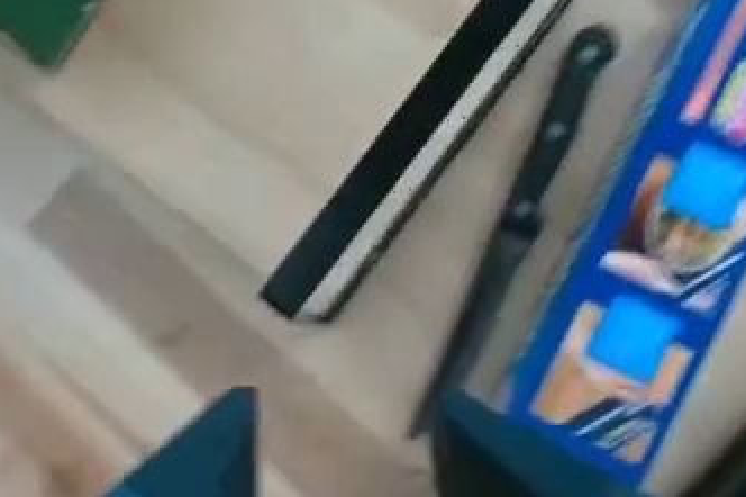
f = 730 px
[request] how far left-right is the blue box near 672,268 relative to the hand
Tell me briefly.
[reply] 14.3 cm right, roughly.
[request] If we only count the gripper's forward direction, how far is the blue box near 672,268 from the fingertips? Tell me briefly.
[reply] 17.5 cm or so.
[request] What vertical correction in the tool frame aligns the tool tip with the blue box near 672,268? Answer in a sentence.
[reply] Shift 3.6 cm down.
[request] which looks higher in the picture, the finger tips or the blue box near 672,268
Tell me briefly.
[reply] In the picture, the blue box near 672,268 appears higher than the finger tips.
